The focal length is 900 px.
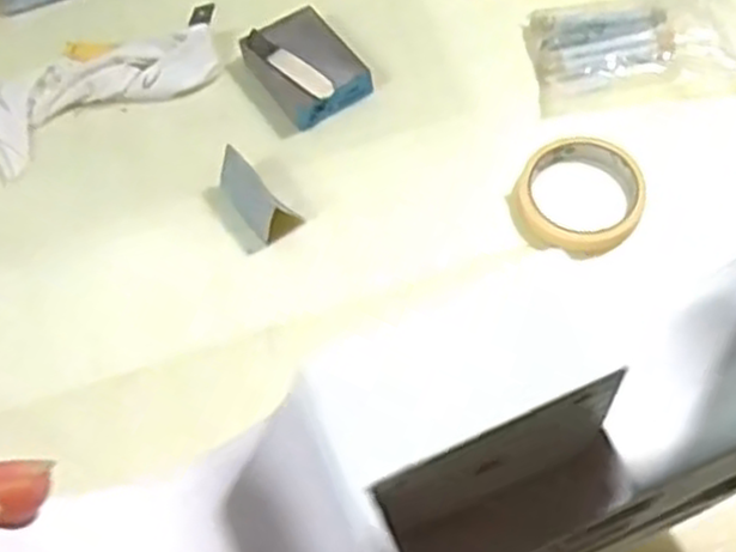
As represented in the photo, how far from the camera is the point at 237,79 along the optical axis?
73.3 centimetres

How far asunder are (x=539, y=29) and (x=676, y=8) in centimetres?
11.6

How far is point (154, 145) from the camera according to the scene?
700 millimetres

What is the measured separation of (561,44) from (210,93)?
11.22 inches

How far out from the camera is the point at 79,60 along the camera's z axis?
29.28 inches

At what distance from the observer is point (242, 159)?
66.5 cm

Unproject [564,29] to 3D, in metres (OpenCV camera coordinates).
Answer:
(0.160, -0.200, 0.718)

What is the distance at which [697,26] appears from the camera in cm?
70.7

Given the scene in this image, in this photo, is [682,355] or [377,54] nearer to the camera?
[682,355]

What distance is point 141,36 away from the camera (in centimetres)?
74.6

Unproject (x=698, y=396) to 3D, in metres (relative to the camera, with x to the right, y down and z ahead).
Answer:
(0.083, 0.030, 0.221)

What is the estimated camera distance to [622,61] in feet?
2.235

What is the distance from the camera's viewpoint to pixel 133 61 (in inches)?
28.98

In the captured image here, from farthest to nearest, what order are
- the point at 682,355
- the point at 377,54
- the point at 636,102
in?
the point at 377,54, the point at 636,102, the point at 682,355

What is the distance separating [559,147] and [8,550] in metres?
0.555

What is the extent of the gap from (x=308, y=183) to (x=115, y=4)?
10.18 inches

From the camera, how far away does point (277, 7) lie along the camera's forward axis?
0.786 meters

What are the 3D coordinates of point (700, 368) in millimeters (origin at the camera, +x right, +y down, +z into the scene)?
(85, 23, 223)

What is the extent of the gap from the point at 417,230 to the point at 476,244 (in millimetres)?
46

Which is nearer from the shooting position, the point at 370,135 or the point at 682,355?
the point at 682,355

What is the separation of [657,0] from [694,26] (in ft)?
0.144

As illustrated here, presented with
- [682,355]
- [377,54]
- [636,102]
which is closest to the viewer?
[682,355]

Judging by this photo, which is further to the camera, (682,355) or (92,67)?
(92,67)
